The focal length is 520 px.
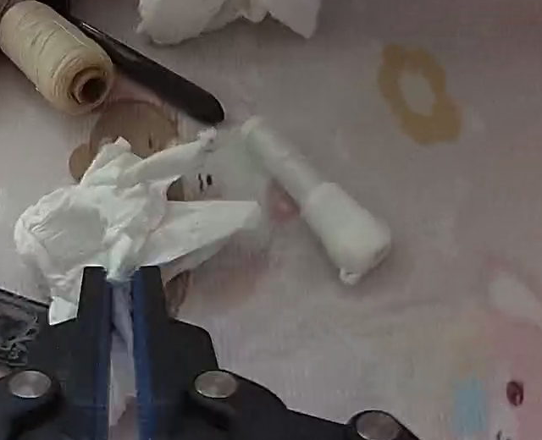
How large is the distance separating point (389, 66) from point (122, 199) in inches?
3.65

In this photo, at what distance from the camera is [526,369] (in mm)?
118

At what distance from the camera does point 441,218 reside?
0.450 ft

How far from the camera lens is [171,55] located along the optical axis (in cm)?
16.6

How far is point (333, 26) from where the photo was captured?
0.536 feet

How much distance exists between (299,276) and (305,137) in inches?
1.63

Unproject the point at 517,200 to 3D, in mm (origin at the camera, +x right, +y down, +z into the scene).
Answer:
(72, -3, 137)

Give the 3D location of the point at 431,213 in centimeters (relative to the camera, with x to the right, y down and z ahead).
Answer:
(4.4, -0.1, 13.8)

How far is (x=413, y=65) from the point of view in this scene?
6.20 inches

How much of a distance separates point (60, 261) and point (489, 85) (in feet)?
0.449

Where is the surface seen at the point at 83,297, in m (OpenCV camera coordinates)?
(-0.039, 0.017, 0.105)

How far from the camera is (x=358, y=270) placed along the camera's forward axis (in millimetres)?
129

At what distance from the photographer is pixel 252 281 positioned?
133 mm

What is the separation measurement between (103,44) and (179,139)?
46 millimetres

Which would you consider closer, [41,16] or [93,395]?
[93,395]

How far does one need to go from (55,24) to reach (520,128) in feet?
0.498

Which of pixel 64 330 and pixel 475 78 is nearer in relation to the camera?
pixel 64 330

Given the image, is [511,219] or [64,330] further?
[511,219]

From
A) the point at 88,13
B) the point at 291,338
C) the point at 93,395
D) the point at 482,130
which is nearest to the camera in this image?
the point at 93,395

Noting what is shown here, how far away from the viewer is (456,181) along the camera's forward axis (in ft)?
0.463

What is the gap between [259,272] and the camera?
5.28 inches

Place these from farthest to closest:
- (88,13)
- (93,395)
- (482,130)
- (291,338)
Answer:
(88,13) → (482,130) → (291,338) → (93,395)

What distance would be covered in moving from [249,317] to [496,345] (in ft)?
0.212
